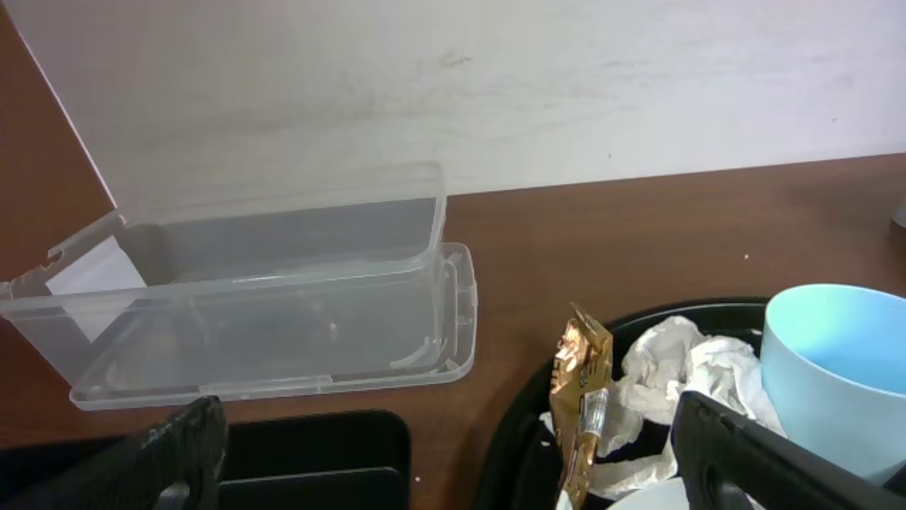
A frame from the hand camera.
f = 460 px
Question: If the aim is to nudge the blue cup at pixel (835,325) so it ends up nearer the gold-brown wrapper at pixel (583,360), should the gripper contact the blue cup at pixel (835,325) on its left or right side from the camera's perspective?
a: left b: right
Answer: b

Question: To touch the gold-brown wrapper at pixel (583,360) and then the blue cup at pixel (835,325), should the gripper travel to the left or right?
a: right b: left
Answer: a

